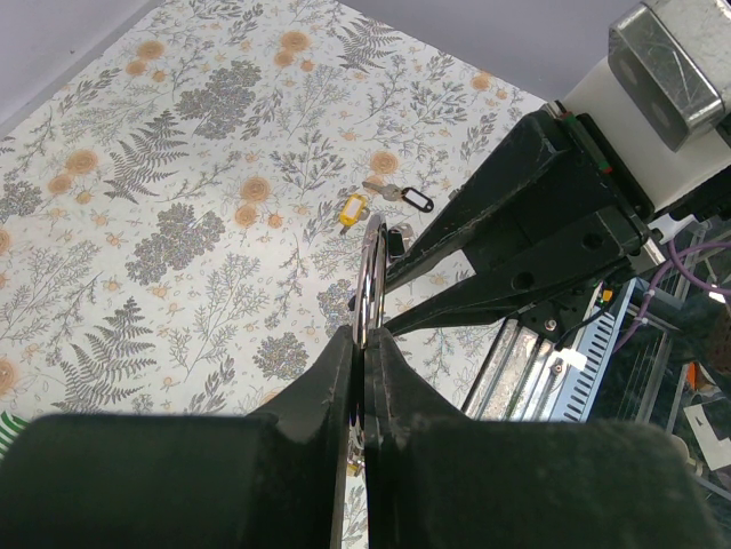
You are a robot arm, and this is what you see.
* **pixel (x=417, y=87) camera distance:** 684 millimetres
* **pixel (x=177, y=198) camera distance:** 582 millimetres
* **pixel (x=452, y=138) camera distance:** 653 millimetres
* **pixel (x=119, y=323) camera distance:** 517 millimetres
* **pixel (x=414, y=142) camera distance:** 645 millimetres
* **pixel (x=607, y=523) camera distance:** 29 millimetres
